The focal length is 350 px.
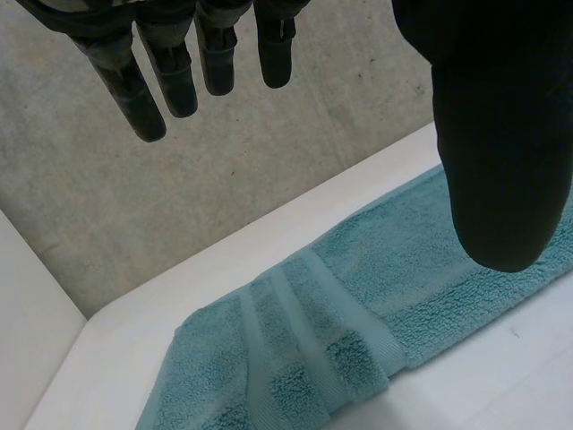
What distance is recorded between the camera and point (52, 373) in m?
0.462

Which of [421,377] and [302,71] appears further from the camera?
[302,71]

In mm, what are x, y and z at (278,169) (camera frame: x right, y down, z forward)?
(-16, -93, 679)

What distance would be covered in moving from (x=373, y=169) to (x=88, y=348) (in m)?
0.539

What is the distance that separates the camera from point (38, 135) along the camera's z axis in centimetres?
56.6

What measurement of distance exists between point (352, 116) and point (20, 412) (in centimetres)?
67.2

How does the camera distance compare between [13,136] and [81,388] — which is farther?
[13,136]

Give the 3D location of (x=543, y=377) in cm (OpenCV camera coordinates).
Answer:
(13.0, 8.1, 17.6)

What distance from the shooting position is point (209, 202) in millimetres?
657

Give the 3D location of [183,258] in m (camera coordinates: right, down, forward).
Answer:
(-0.196, 0.076, 0.660)

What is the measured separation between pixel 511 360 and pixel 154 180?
582 millimetres

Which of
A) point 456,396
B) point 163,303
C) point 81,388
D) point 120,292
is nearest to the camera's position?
point 456,396

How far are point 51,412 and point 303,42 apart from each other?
26.21 inches

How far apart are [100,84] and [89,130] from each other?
0.078m

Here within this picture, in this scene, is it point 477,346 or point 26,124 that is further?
point 26,124

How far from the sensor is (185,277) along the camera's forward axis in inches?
22.85

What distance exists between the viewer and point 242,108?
2.104 ft

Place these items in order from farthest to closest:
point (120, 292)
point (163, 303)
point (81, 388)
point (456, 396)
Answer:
point (120, 292)
point (163, 303)
point (81, 388)
point (456, 396)

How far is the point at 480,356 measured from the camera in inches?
7.93

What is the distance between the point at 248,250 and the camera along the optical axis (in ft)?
1.854

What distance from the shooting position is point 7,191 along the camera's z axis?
0.569 m

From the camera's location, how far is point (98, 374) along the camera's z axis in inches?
16.18

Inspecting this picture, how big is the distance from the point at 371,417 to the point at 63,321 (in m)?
0.536
